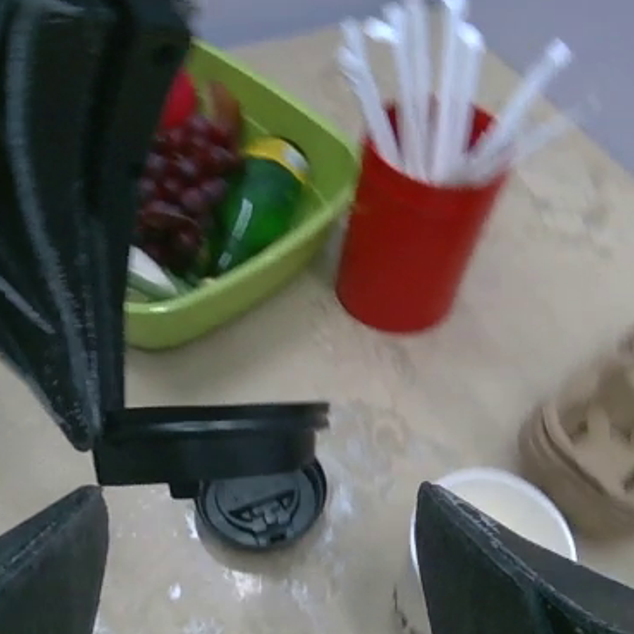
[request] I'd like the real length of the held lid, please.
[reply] Approximately 6.9 cm
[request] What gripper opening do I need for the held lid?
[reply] Approximately 2.2 cm
